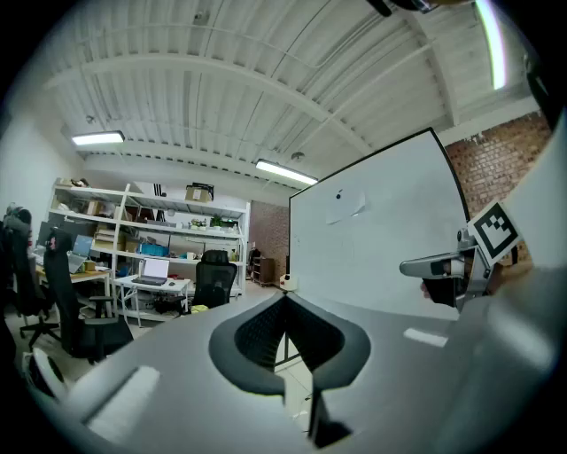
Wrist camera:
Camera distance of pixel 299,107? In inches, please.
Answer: 47.2
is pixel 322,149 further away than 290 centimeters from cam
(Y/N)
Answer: N
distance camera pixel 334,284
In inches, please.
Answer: 30.1
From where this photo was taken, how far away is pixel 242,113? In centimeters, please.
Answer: 140.1
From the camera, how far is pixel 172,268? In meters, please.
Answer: 2.466
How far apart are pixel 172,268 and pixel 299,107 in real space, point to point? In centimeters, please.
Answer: 374.5
